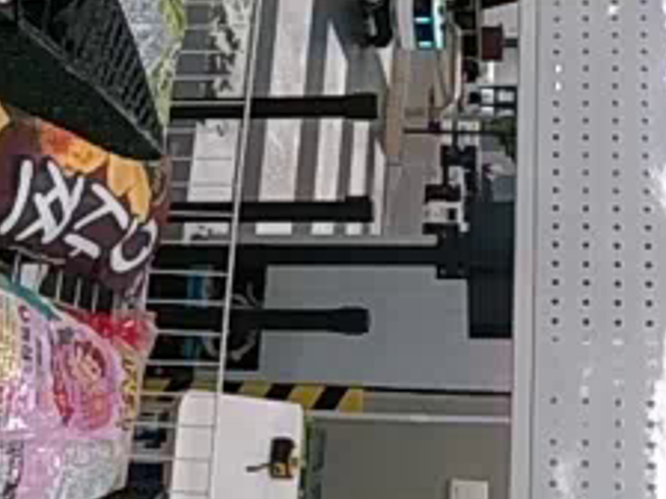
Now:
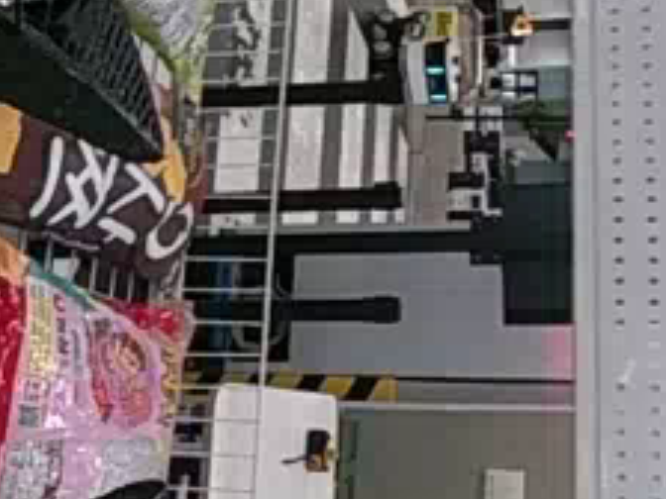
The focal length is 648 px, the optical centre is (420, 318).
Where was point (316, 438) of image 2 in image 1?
[281, 446]
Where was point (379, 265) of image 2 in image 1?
[348, 277]
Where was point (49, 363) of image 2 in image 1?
[12, 369]
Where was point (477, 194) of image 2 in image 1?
[453, 207]
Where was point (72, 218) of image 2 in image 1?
[39, 234]
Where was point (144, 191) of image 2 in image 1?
[109, 209]
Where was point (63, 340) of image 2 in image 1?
[27, 347]
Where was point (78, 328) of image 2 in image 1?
[42, 336]
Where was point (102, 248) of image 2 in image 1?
[68, 261]
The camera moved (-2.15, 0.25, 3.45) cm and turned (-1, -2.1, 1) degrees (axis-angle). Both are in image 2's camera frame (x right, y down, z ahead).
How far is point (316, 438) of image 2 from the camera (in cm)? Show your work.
In image 1: (281, 446)
Lens distortion: small
Without the rotation = (281, 446) rotated by (1, 2.1, -1) degrees = (308, 436)
Disparity in x = 308 - 316 = -8 px, too small to triangulate
Depth ≈ 127.0 cm
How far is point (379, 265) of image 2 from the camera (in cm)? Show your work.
In image 1: (348, 277)
Lens distortion: small
Without the rotation = (348, 277) rotated by (1, 2.1, -1) degrees = (371, 267)
Disparity in x = 371 - 379 = -8 px, too small to triangulate
Depth ≈ 222.1 cm
